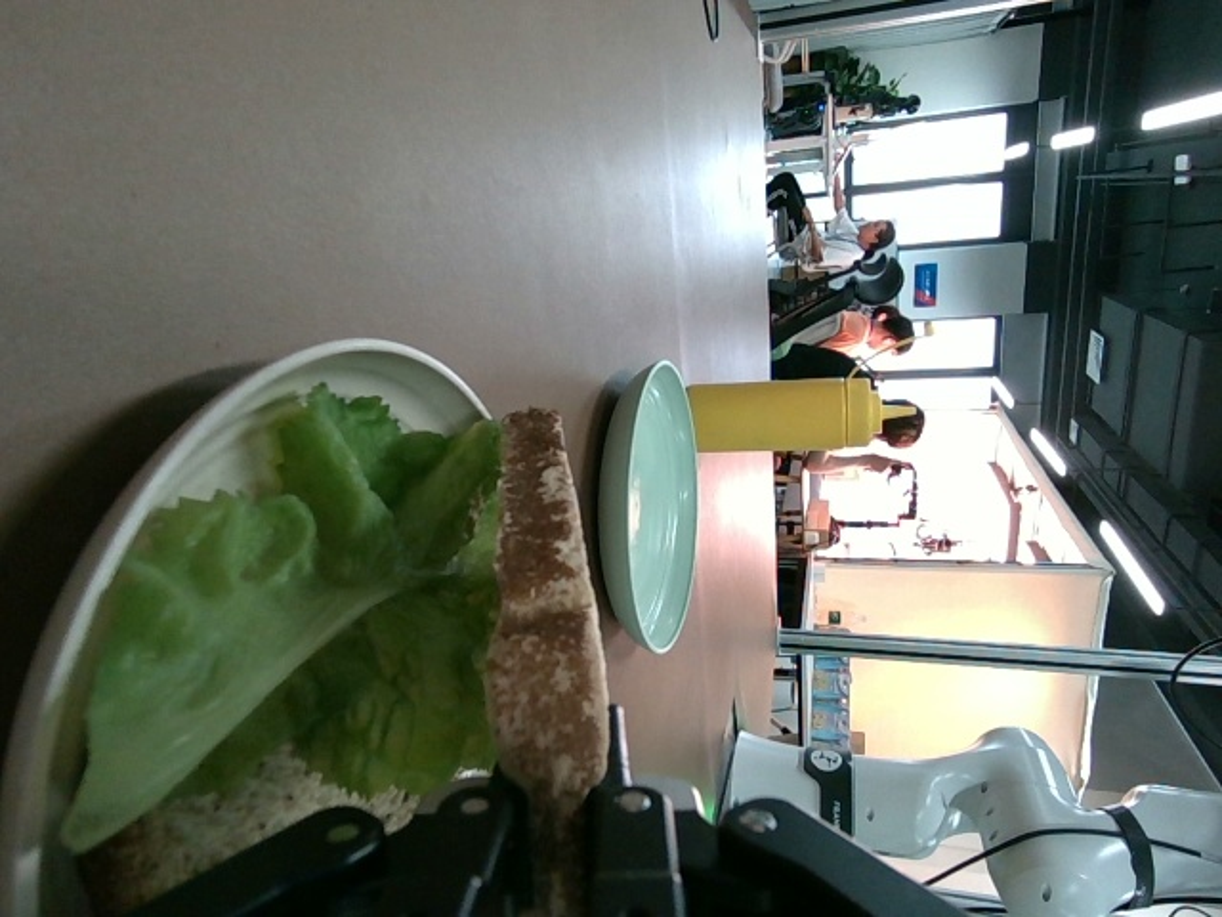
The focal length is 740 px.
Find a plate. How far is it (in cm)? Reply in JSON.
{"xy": [646, 478], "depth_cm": 55.6}
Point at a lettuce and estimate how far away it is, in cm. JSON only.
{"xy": [243, 648], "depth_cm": 14.7}
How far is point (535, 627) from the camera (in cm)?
12.8
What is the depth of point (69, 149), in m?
0.149
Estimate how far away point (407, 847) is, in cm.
10.4
